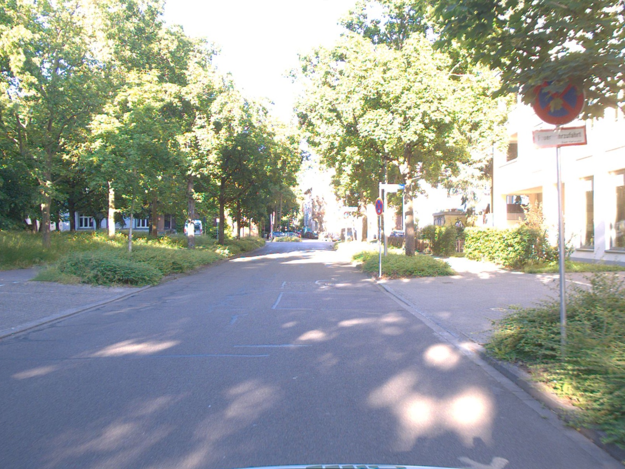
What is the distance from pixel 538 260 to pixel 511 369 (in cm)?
1650

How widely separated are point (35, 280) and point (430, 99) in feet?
41.0

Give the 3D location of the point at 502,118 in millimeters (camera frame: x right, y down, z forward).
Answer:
(7617, -4427, 25185)

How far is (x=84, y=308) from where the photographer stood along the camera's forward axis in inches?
530

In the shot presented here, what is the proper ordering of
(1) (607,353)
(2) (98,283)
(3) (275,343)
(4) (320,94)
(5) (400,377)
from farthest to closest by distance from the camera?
(4) (320,94) → (2) (98,283) → (3) (275,343) → (5) (400,377) → (1) (607,353)

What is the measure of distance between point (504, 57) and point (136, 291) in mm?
12905

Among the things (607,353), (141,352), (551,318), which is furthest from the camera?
(141,352)

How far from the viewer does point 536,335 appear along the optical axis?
7.42m

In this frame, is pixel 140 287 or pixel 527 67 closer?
pixel 527 67

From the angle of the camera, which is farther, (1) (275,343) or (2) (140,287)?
(2) (140,287)

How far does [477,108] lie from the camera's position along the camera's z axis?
21.4m

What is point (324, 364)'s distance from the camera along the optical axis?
24.3ft

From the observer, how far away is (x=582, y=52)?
580cm

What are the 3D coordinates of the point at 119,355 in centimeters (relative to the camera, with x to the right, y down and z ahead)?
(-248, 148, 817)

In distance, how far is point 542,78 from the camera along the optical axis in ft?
22.1

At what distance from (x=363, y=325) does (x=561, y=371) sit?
464cm

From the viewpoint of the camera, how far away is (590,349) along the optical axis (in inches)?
232

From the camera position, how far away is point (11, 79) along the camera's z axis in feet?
79.8

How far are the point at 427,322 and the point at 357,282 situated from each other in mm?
9324

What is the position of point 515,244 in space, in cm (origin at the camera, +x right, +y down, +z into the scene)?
(764, 35, 2356)

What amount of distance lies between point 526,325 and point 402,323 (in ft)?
10.8

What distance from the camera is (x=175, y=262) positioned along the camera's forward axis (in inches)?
936
